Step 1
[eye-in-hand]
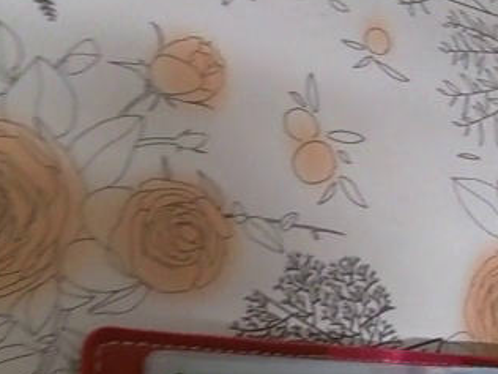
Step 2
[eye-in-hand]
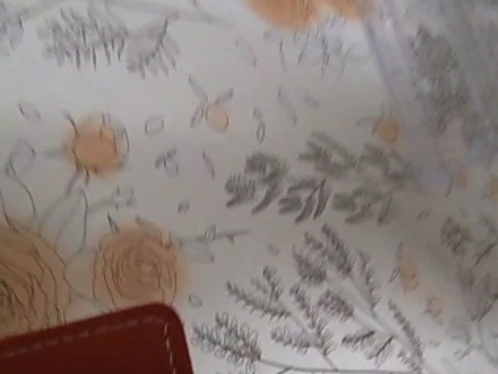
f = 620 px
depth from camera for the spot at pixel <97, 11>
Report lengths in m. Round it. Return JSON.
{"answer_m": 0.20}
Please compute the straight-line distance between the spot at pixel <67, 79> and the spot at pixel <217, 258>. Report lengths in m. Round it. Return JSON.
{"answer_m": 0.07}
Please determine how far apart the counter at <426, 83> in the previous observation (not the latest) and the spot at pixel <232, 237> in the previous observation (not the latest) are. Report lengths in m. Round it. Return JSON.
{"answer_m": 0.08}
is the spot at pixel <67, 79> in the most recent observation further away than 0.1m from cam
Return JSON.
{"answer": true}
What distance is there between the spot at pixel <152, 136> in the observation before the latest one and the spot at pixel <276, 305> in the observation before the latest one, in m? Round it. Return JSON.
{"answer_m": 0.05}
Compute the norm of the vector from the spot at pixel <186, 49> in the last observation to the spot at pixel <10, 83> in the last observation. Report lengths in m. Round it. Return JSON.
{"answer_m": 0.07}
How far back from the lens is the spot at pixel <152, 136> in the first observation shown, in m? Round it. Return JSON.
{"answer_m": 0.14}
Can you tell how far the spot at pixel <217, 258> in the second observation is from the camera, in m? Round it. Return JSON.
{"answer_m": 0.19}
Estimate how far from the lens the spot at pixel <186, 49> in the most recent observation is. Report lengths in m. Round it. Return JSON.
{"answer_m": 0.22}
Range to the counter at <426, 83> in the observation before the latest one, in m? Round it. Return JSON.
{"answer_m": 0.18}
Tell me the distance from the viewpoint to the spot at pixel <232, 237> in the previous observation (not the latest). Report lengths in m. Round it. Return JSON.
{"answer_m": 0.15}
